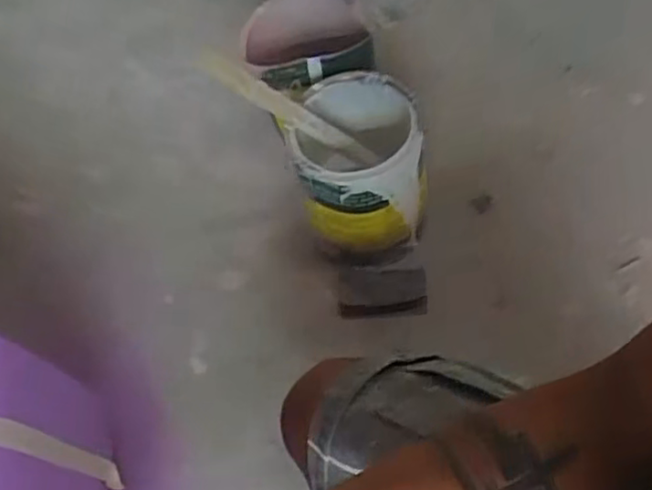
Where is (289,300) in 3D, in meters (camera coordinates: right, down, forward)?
(-0.049, 0.076, 0.904)

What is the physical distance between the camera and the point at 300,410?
0.651 m

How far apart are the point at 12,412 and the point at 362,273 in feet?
1.478

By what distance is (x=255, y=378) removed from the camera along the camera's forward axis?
0.871 m

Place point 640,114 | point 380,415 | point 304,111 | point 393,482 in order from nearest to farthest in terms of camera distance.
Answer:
point 393,482 < point 380,415 < point 304,111 < point 640,114

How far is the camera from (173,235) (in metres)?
1.034

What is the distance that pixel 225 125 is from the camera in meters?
1.216

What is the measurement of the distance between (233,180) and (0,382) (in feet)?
1.775

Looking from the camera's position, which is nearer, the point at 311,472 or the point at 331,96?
the point at 311,472

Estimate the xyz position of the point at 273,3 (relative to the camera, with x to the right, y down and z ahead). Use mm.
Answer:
(-69, -318, 871)

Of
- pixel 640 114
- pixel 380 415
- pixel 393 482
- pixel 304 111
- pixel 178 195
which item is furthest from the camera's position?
pixel 178 195

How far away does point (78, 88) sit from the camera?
1.104 metres

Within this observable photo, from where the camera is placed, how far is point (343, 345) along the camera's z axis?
865mm

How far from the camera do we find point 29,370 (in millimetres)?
612

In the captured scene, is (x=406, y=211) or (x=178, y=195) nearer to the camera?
(x=406, y=211)

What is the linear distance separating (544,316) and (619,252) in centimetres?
13.1

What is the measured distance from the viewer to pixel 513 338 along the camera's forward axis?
85.2 cm

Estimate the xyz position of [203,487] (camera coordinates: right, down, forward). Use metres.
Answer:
(-0.150, 0.295, 0.804)

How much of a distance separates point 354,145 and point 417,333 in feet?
0.839

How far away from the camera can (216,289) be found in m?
0.908

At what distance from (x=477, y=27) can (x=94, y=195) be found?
639 mm

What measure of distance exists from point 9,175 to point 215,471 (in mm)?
585
